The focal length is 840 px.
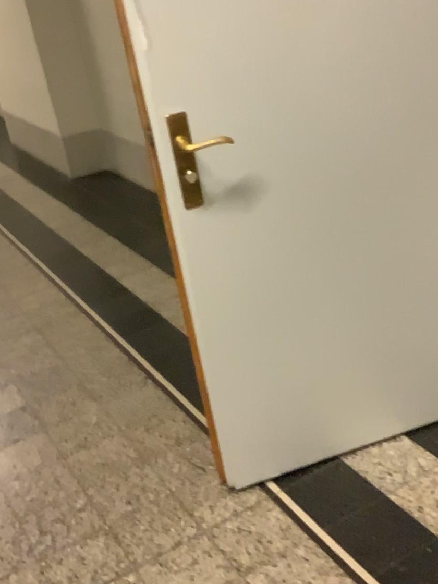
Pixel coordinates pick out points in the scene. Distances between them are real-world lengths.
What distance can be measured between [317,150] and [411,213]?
0.33m

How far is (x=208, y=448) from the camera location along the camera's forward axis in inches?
98.3

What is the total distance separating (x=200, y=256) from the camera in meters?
2.10

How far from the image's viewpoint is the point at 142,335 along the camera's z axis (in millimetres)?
3335

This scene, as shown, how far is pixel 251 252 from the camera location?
2139mm

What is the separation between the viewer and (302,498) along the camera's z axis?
2298 millimetres

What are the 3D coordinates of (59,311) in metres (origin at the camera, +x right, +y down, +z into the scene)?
(-0.71, 0.08, 3.75)

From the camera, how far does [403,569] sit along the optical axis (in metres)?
2.00

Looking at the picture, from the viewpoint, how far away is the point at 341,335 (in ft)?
7.55

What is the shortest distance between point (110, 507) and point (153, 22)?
1354 mm

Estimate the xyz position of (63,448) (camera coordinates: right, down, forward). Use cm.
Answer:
(-50, 50, 274)

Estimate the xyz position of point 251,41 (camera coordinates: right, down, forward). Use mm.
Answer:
(76, -592, 1939)

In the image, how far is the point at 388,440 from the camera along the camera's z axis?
2.44 metres

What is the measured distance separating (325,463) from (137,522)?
1.79 feet

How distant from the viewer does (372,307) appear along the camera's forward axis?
230cm
